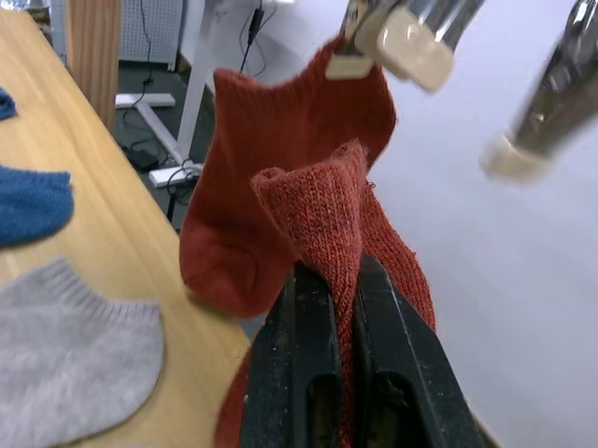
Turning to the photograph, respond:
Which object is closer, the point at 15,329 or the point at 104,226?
the point at 15,329

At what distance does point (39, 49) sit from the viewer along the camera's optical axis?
0.419 meters

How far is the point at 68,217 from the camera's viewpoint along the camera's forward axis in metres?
0.266

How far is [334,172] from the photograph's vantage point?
7.7cm

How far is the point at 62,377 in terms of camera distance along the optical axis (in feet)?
0.620

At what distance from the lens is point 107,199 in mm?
293

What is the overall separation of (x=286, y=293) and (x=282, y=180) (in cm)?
2.4

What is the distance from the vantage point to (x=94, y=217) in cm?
27.4

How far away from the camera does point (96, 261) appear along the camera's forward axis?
246mm

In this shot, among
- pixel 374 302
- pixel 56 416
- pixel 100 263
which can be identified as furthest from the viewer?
pixel 100 263

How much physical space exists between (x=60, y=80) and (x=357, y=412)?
1.509 ft

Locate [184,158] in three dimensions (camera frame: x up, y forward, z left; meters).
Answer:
(0.211, 1.183, 0.359)

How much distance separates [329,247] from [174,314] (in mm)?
198

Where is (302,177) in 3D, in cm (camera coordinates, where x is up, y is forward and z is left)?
(0.9, 7.6, -0.1)

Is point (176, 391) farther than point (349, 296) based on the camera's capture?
Yes

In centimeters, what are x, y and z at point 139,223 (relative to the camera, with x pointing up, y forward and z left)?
(0.0, 28.6, 12.2)

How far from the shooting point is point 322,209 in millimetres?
74

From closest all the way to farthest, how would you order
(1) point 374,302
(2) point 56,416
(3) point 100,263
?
(1) point 374,302, (2) point 56,416, (3) point 100,263

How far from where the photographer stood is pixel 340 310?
68 millimetres

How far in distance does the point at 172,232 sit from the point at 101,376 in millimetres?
123

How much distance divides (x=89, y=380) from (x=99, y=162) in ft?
0.653

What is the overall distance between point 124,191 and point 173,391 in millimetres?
174

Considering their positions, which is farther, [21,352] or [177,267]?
[177,267]
